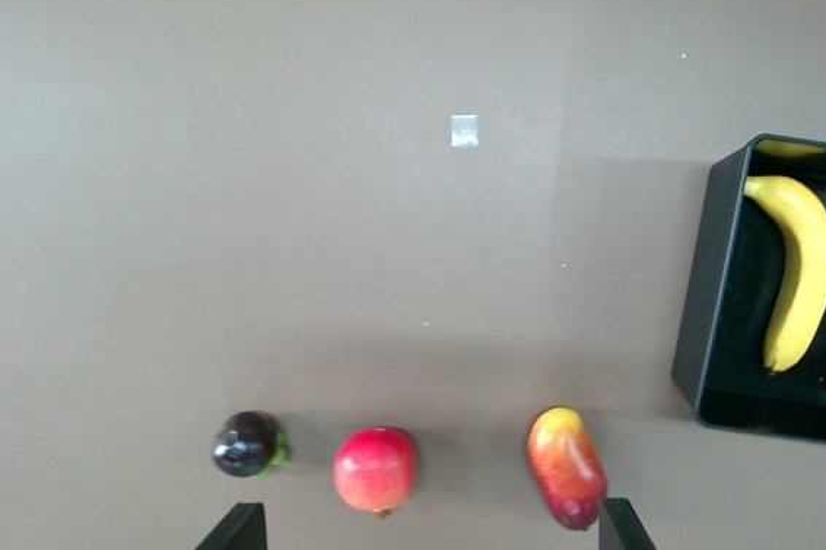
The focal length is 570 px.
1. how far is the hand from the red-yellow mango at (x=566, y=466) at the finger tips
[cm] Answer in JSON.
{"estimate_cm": 38.4}
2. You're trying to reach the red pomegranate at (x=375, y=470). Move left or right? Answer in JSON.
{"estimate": "left"}
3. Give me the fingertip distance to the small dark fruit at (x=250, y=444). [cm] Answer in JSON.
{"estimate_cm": 42.6}
